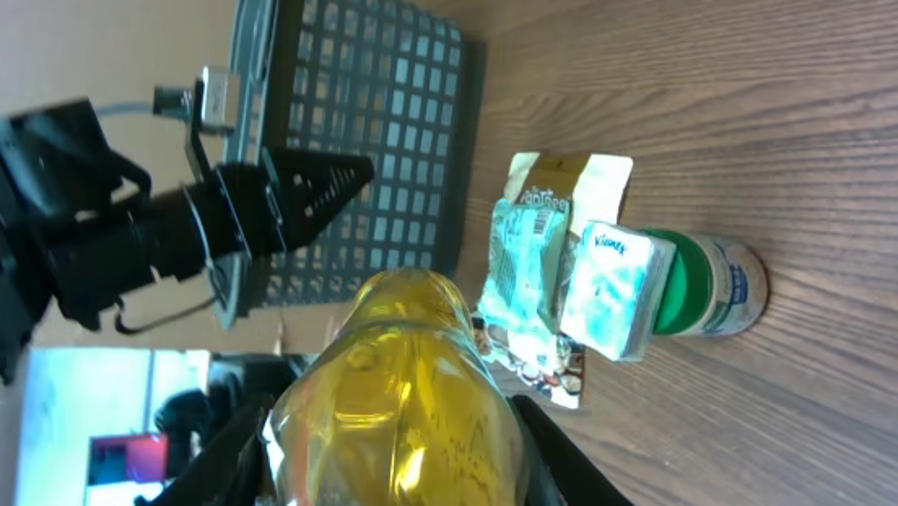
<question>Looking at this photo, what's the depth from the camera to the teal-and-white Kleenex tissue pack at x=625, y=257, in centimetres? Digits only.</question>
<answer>30.7</answer>
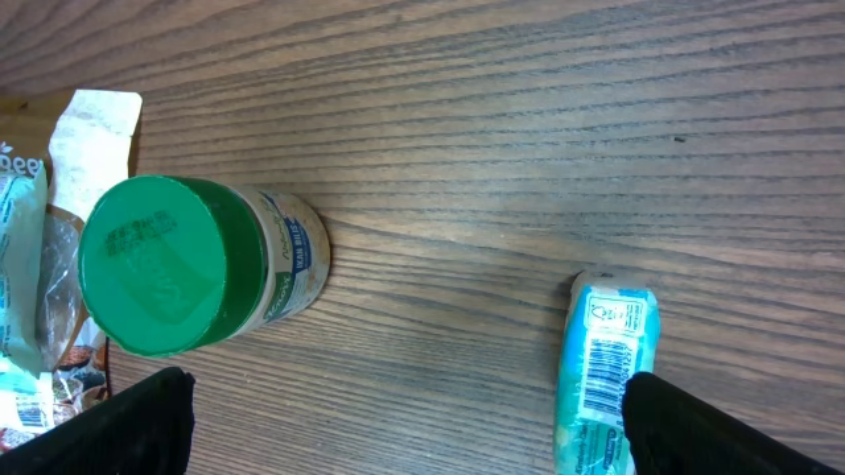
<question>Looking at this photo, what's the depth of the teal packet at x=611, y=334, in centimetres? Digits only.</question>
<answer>14.5</answer>
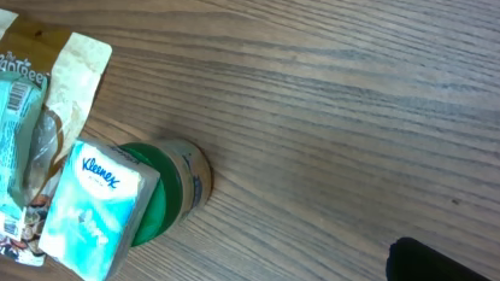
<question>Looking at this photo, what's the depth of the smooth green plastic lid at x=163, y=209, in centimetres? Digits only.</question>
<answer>24.1</answer>
